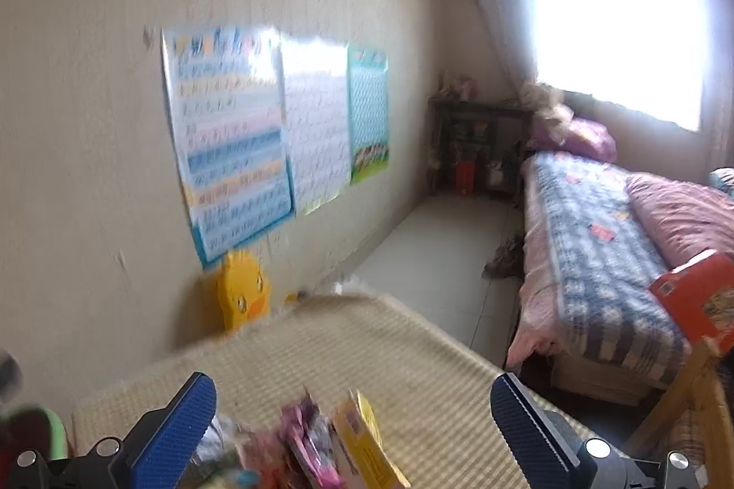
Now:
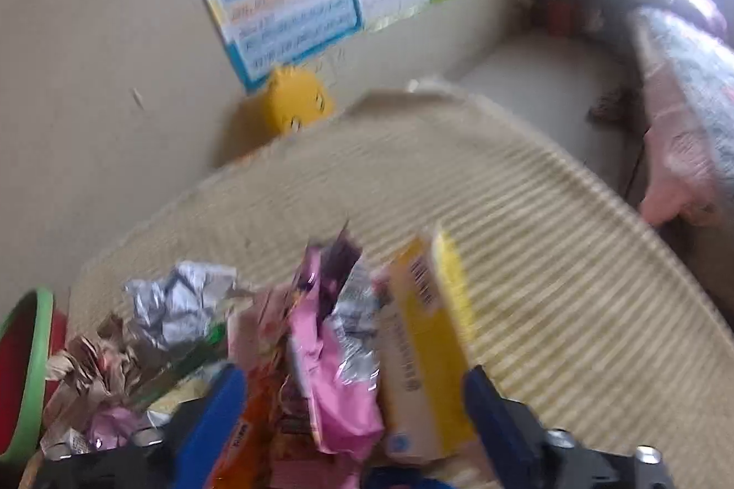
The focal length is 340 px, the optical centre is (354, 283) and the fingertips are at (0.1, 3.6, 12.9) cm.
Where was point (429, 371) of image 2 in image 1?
[362, 465]
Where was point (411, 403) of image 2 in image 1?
[355, 481]
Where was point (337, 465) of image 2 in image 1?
out of view
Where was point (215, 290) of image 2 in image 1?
[228, 431]
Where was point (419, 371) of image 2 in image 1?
[356, 465]
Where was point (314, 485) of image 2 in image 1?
out of view
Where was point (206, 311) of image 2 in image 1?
[224, 443]
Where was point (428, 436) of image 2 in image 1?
out of view
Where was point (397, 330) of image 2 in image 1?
[344, 446]
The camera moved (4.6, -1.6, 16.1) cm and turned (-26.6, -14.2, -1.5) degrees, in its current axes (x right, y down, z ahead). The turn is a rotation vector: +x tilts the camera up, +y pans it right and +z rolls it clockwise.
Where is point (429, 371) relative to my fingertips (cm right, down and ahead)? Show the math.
Same point in image 1: (362, 465)
Lens distortion: too large to triangulate
Estimated depth ≈ 15.1 cm
Right of the camera ≈ 3.5 cm
Down from the camera ≈ 4.1 cm
From the fingertips = (right, down, depth) − fingertips = (3.5, 4.1, 15.1) − (0.1, 3.6, 12.9) = (3.4, 0.5, 2.2) cm
Between the fingers? no
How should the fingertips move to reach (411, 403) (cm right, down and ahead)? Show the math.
Same point in image 1: (355, 481)
Lens distortion: too large to triangulate
Estimated depth ≈ 14.9 cm
Right of the camera ≈ 2.6 cm
Down from the camera ≈ 5.5 cm
From the fingertips = (right, down, depth) − fingertips = (2.6, 5.5, 14.9) − (0.1, 3.6, 12.9) = (2.5, 1.9, 2.0) cm
Between the fingers? no
